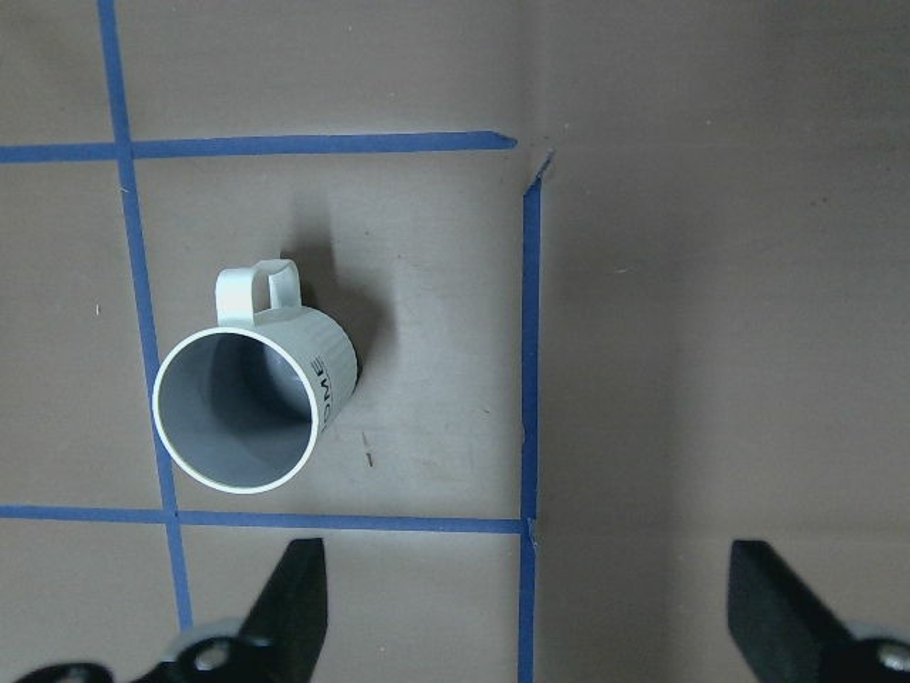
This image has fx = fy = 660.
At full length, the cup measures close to 4.4 inches.
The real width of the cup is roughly 3.1 inches.
